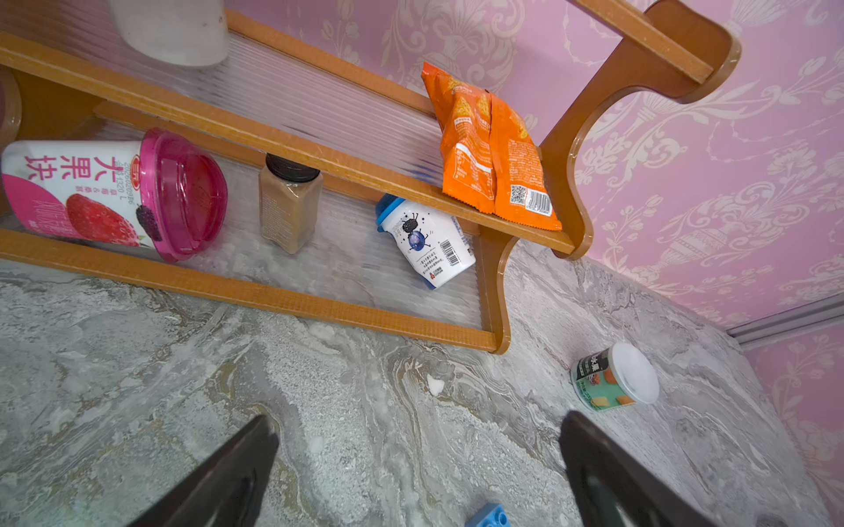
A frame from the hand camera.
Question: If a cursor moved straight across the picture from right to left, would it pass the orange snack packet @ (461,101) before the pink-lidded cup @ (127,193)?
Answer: yes

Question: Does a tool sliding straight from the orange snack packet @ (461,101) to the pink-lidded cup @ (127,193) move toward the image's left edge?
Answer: yes

